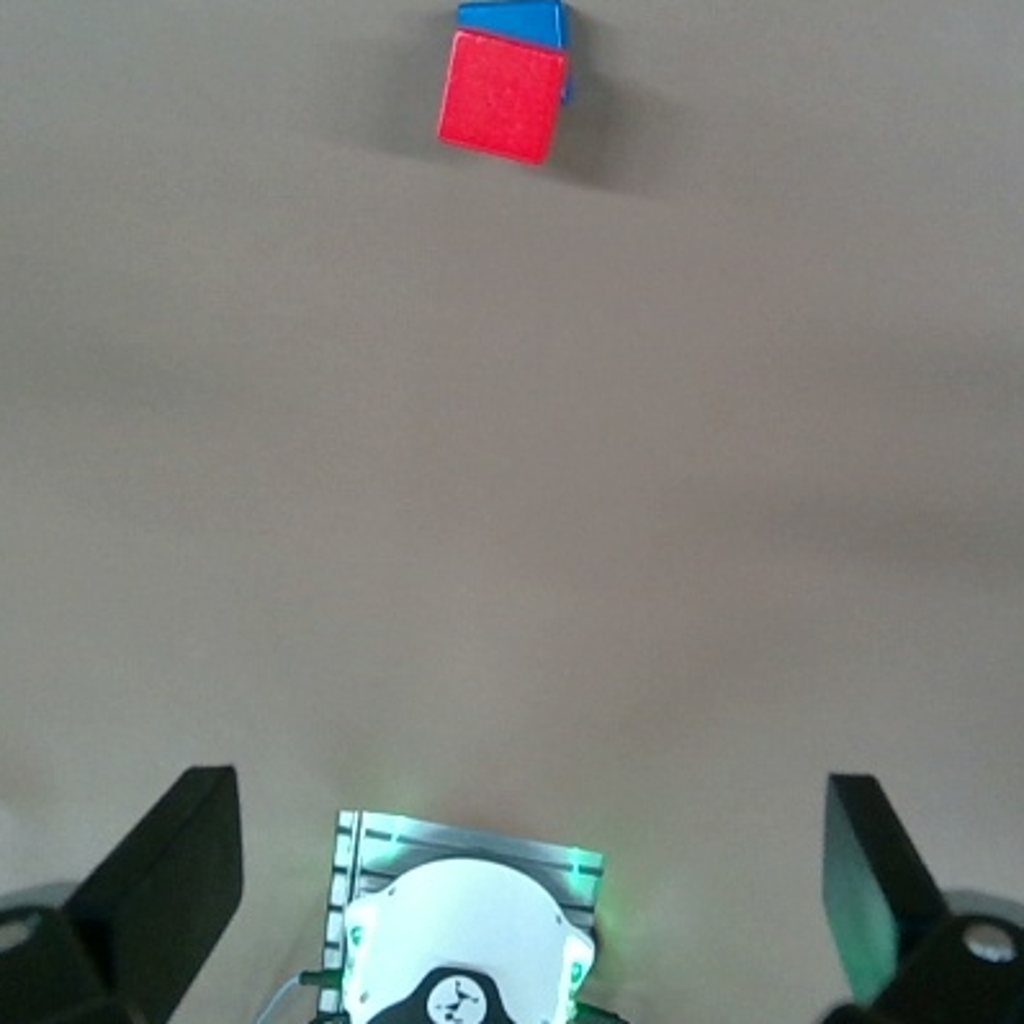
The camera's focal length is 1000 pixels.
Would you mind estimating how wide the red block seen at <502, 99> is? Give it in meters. about 0.051 meters
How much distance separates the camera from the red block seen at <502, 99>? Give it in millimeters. about 442 millimeters
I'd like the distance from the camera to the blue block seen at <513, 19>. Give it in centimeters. about 47.3 centimeters
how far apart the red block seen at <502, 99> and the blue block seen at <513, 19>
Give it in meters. about 0.058 meters
